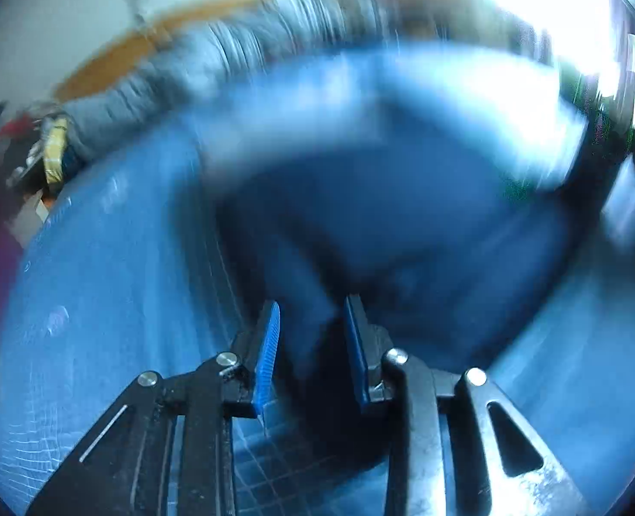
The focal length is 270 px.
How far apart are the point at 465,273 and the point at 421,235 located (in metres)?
0.04

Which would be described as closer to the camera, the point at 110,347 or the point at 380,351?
the point at 380,351

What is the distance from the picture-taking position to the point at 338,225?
0.16 metres

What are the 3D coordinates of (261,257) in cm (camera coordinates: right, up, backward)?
(-3.5, 0.0, -16.5)

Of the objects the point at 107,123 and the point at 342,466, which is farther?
the point at 107,123

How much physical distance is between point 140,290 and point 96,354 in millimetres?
72

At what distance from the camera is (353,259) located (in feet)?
0.48

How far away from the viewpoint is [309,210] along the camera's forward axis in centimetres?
17.3

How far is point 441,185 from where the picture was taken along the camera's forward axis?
0.17 metres

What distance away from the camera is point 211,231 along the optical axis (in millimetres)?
213

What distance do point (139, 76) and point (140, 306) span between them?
109.1 centimetres

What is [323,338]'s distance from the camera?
13.0 cm

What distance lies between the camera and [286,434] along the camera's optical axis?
107 millimetres

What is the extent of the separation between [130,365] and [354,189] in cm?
20.2

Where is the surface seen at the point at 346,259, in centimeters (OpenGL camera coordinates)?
(1.6, -0.1, -14.7)

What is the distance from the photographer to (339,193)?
17.7 centimetres

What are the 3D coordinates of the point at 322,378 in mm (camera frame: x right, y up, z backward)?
(3, -59, -121)

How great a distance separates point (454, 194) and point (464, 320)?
0.09 m

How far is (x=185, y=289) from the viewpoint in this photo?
7.01 inches

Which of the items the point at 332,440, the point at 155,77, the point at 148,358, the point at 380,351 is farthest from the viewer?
the point at 155,77

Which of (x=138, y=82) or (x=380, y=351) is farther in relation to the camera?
(x=138, y=82)

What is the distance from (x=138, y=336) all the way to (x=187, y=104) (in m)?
0.94

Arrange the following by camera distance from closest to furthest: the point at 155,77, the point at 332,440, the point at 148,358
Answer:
1. the point at 332,440
2. the point at 148,358
3. the point at 155,77
